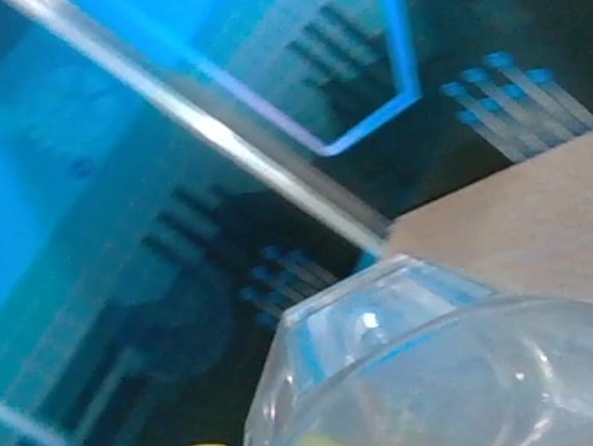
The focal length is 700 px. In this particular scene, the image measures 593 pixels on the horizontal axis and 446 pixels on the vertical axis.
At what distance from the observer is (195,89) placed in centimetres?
102.7

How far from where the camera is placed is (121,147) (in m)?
0.99

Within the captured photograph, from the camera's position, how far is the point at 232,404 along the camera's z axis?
966 millimetres

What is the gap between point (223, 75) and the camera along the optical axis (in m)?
0.97

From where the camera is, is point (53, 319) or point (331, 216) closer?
point (53, 319)

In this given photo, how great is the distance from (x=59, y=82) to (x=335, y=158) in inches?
16.17

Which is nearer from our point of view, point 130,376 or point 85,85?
point 130,376

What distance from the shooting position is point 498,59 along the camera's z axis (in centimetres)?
72.7

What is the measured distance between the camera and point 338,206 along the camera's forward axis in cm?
108.5

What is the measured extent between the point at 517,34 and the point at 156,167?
533mm

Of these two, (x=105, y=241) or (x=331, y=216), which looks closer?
(x=105, y=241)

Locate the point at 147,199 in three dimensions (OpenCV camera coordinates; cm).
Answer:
(-21.4, -3.4, 98.6)

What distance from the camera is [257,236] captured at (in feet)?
3.43

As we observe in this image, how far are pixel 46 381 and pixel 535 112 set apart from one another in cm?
66.8

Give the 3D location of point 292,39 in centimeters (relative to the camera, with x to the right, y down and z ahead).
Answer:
(-0.5, -22.3, 84.8)

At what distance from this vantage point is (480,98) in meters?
0.78

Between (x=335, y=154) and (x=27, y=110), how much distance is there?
17.26 inches

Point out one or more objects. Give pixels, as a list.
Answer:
- clear cup [514, 399]
